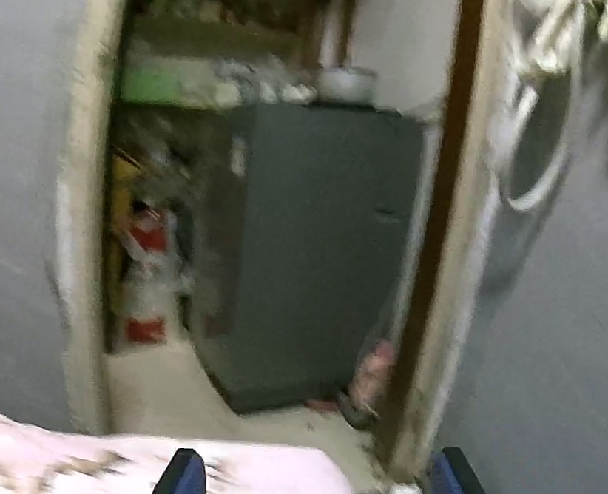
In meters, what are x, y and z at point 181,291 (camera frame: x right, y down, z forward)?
(-0.443, 0.153, 1.604)

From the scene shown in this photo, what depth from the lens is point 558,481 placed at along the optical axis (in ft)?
2.297

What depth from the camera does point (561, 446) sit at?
2.337ft

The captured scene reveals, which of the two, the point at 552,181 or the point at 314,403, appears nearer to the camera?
the point at 552,181

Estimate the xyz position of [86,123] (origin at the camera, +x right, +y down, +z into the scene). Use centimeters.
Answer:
(-30.1, -18.7, 57.5)

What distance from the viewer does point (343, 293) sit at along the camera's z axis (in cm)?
122.0

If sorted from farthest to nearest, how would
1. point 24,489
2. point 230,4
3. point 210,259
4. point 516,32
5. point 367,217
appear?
point 230,4 → point 210,259 → point 367,217 → point 516,32 → point 24,489

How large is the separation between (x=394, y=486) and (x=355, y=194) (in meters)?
0.742

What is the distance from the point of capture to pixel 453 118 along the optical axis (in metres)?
0.891

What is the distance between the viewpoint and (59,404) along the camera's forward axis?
63.5 centimetres

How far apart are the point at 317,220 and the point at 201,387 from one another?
63.6 cm

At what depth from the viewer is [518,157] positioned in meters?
0.824

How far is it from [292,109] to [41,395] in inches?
31.23

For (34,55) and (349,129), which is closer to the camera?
(34,55)

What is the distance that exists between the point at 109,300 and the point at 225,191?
0.628m

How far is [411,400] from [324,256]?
423mm

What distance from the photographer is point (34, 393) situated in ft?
2.007

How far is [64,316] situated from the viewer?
615mm

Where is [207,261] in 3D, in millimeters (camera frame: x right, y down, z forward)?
(-289, 38, 1348)

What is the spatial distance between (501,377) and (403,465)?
33.0cm

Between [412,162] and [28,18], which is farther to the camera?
[412,162]

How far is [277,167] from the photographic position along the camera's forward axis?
3.470 feet

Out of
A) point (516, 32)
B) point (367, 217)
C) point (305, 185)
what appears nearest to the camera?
point (516, 32)
